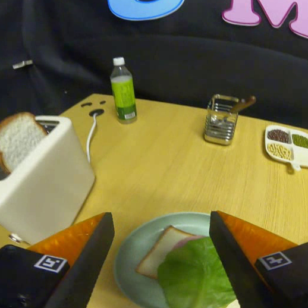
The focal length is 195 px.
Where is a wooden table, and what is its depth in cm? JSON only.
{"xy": [165, 167], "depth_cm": 43.0}
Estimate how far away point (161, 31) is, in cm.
56.4
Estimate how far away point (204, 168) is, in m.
0.422
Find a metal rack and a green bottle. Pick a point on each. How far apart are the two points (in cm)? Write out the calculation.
Metal rack: pixel (222, 120), depth ≈ 45.7 cm
Green bottle: pixel (122, 91), depth ≈ 52.4 cm
Gap in the image plane ≈ 27.8 cm
Depth gap = 52.4 - 45.7 = 6.7 cm
Total distance = √(gap in the image plane² + depth gap²) = √(27.8² + 6.7²) = 28.6 cm
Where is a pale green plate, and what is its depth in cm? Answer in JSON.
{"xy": [135, 262], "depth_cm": 22.8}
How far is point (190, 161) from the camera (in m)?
0.444
